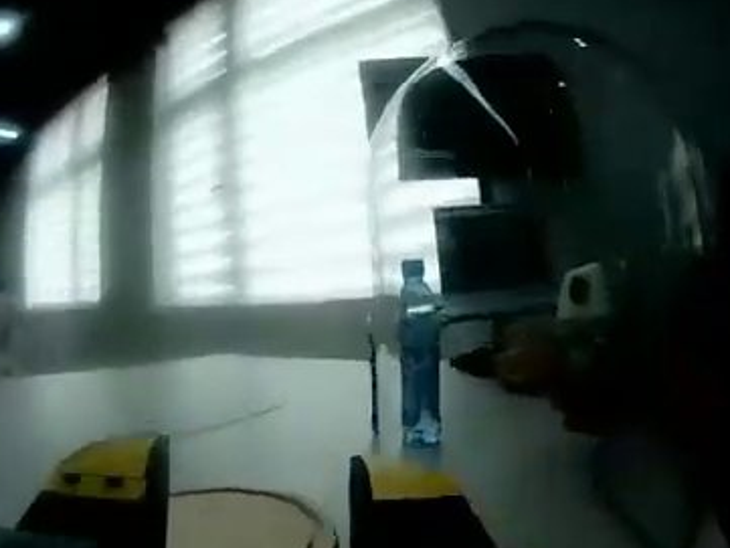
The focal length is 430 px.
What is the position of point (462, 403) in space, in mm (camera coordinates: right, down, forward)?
(159, 200, 642)

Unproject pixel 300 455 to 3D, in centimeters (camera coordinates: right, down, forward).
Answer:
(-6.6, 20.8, 45.2)

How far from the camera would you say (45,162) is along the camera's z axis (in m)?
3.02

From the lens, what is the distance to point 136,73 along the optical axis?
243.3cm

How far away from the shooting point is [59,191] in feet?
9.22

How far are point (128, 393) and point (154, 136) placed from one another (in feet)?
6.76

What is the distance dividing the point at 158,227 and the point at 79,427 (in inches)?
76.53

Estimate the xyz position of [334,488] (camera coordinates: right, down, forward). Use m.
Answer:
(-0.020, 0.199, 0.363)

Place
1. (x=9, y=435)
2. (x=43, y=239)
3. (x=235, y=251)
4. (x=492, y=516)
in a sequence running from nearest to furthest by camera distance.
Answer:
(x=492, y=516), (x=9, y=435), (x=235, y=251), (x=43, y=239)

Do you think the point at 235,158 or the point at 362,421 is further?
the point at 235,158

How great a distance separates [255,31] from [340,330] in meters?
1.62

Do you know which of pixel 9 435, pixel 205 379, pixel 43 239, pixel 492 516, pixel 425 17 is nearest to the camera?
pixel 492 516

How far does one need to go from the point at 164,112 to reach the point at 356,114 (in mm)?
1331

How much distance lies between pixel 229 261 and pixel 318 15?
1298mm

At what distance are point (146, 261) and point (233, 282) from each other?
0.70 meters

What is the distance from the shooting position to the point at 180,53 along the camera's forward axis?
2240mm

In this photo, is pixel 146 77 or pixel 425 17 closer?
pixel 425 17

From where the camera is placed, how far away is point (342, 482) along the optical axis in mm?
379

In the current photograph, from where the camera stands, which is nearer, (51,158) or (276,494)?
(276,494)

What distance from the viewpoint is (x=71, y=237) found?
2.65 meters

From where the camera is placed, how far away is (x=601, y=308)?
33.6cm

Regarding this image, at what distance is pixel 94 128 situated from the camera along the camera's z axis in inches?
103.52

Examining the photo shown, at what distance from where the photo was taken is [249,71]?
198.5 centimetres
